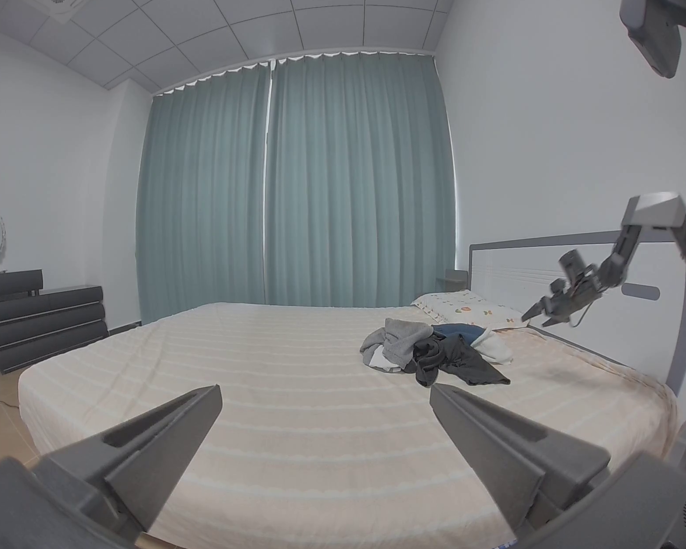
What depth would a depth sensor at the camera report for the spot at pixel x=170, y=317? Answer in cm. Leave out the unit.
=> 111
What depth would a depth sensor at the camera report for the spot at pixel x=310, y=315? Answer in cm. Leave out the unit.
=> 138
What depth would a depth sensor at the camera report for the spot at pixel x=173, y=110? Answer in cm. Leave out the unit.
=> 187
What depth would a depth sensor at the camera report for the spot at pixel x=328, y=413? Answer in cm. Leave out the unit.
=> 46
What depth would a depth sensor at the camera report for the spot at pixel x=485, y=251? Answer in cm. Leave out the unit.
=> 138
